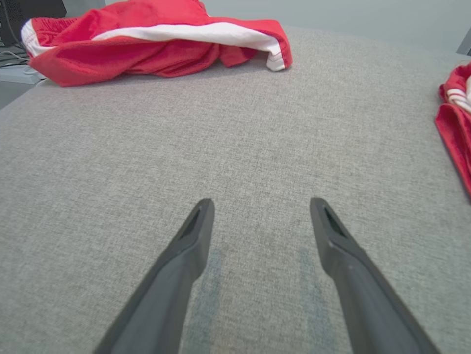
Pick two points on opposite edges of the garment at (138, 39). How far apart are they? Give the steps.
Physical size ≈ 24.2 cm
Endpoints: (26, 48), (282, 29)
Apparent size = √((282 - 26)² + (48 - 29)²) = 257 px
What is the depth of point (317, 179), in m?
0.153
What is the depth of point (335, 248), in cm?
7.6
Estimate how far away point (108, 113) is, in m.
0.186
